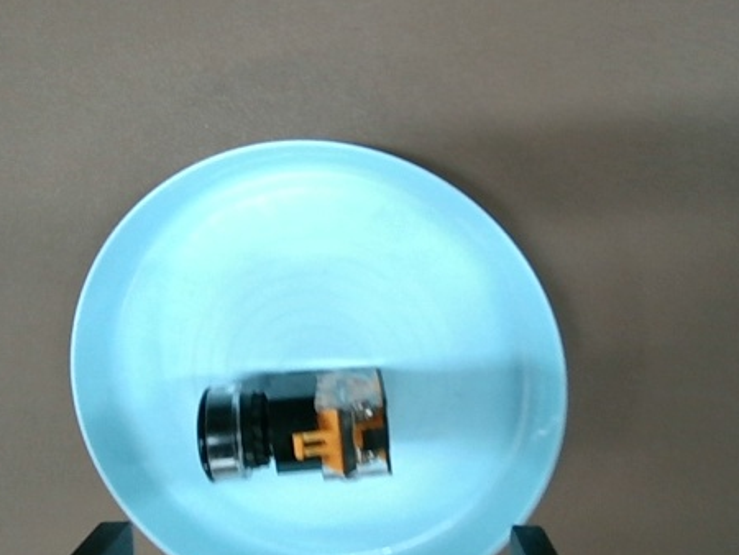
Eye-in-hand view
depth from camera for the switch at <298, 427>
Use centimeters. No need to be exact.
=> around 21 centimeters
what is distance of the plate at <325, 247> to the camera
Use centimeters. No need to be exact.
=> around 23 centimeters
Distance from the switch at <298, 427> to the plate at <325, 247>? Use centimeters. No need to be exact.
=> around 7 centimeters
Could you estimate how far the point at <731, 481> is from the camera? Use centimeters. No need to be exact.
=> around 24 centimeters
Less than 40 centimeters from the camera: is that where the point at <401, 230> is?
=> yes
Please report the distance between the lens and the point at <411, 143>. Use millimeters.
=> around 230 millimeters
